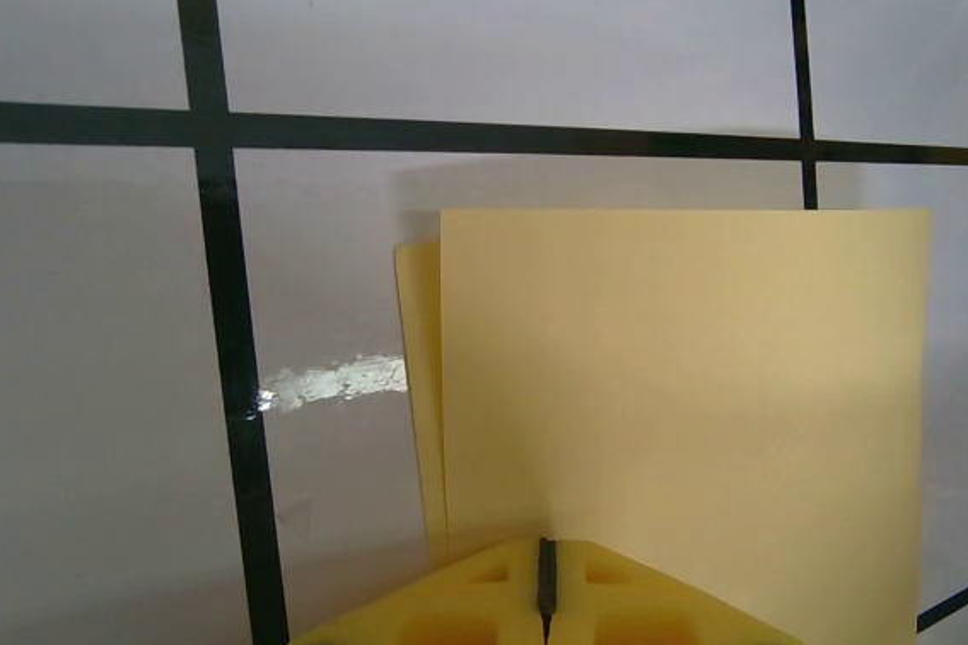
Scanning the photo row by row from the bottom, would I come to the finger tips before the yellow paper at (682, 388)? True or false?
True.
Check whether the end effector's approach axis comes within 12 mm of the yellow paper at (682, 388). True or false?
false
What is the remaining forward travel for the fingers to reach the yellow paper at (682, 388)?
Something like 24 mm.
